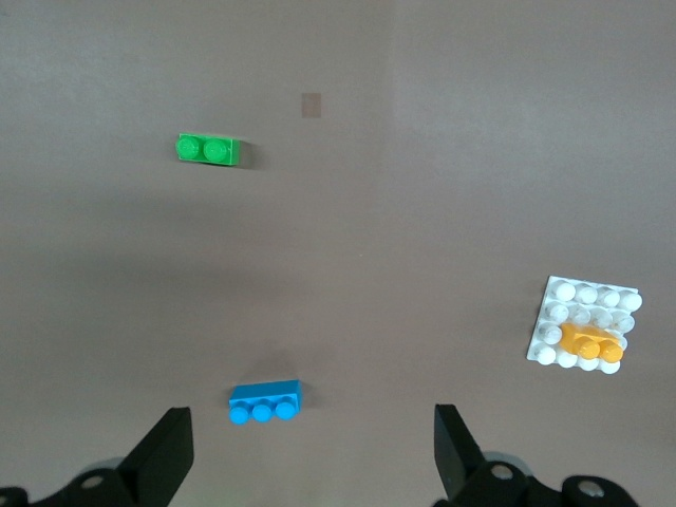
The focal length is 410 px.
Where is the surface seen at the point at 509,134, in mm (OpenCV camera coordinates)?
(214, -157, 518)

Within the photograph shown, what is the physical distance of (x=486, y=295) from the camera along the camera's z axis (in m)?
0.57

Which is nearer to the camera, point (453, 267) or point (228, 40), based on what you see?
point (228, 40)

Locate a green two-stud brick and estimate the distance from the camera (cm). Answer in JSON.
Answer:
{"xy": [209, 149], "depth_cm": 46.8}

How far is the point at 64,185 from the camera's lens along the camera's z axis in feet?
1.73

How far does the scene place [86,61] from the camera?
1.616 ft

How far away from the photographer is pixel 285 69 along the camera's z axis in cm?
49.7

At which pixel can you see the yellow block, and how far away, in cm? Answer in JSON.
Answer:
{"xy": [593, 343], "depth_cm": 53.8}

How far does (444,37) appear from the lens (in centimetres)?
49.1

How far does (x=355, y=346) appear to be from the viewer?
1.917ft

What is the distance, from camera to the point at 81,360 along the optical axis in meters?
0.58

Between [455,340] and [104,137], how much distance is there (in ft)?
1.78

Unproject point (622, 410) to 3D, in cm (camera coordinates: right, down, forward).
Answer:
(42.7, 23.1, 61.5)

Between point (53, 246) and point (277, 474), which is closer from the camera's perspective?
point (53, 246)

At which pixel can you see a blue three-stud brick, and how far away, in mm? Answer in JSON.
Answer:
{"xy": [265, 401], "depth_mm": 556}

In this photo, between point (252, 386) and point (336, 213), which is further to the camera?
point (252, 386)

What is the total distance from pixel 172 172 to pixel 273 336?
10.12 inches

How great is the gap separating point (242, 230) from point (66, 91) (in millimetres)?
272

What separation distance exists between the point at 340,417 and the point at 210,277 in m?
0.28

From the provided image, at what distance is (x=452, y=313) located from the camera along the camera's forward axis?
22.60 inches
